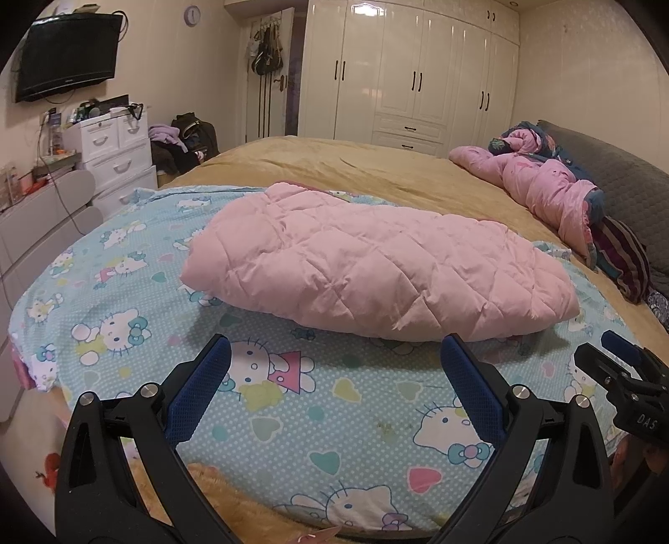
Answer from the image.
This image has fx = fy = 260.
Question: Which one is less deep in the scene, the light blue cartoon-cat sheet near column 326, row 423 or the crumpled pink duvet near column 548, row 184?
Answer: the light blue cartoon-cat sheet

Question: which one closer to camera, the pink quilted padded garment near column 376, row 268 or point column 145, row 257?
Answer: the pink quilted padded garment near column 376, row 268

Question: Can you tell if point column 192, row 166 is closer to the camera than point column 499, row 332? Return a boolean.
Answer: false

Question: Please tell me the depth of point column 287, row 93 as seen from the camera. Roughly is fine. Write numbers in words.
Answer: two thousand three hundred sixty-two millimetres

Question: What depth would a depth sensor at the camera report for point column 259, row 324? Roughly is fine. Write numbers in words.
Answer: three hundred twenty-four millimetres

